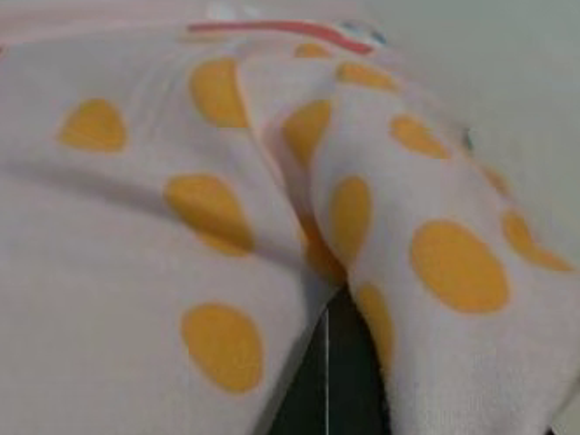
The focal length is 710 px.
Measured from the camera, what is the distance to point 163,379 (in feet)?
0.296

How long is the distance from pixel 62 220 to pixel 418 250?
0.182 feet

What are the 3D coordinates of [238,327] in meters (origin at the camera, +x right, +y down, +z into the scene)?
(-0.007, 0.015, 0.099)

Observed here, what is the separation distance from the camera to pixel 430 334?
0.076m

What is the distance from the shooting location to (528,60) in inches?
24.30

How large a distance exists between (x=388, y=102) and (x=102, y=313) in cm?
5.8

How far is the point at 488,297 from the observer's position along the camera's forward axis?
7.8cm

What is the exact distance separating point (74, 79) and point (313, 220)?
0.060m

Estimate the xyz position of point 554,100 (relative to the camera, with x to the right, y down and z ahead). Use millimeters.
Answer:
(221, -98, 583)

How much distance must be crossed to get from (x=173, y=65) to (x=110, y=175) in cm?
3.6

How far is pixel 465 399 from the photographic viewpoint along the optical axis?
7.0 centimetres

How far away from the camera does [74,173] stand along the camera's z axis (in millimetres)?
117

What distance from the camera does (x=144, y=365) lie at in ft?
0.299

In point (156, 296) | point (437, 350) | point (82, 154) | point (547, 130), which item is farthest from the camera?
point (547, 130)

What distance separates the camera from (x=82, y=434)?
0.083 meters

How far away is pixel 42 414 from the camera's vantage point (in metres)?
0.083

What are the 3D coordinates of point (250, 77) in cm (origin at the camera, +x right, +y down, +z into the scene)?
(-0.8, -2.7, 13.8)

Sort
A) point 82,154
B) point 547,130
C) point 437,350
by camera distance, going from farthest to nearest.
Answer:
1. point 547,130
2. point 82,154
3. point 437,350

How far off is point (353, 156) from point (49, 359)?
50mm

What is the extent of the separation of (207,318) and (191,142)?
38 millimetres

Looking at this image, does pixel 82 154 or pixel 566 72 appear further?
pixel 566 72

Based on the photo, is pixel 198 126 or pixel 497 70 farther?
pixel 497 70
